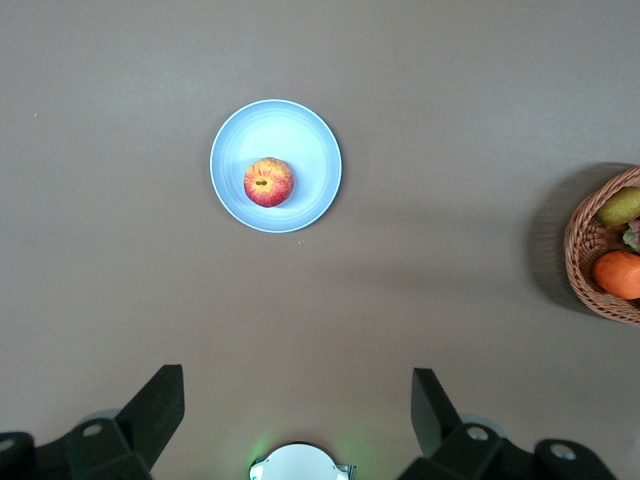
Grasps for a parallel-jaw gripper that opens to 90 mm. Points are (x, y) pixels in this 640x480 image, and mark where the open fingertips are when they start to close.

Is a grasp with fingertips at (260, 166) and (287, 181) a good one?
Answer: No

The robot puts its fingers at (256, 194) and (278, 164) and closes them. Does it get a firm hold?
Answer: No

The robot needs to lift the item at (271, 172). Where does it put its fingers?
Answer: [[255, 154], [284, 208]]

